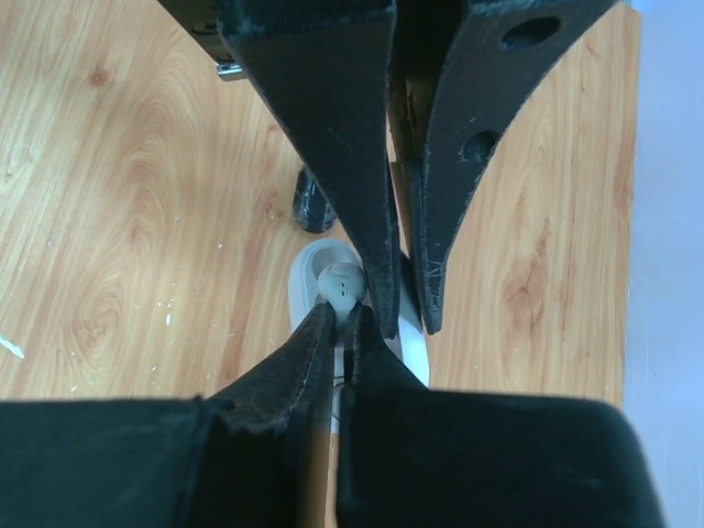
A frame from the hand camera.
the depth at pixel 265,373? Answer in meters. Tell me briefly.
The camera is separated from pixel 265,373 by 0.091 metres.

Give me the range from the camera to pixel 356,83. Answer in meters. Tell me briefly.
Pixel 356,83 lies at roughly 0.067 metres from the camera.

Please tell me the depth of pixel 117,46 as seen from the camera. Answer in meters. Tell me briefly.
In this image, the depth of pixel 117,46 is roughly 0.378 metres.

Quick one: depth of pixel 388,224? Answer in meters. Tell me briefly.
The depth of pixel 388,224 is 0.109 metres.

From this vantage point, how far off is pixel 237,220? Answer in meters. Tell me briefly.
Measured from the camera, pixel 237,220 is 0.397 metres away.

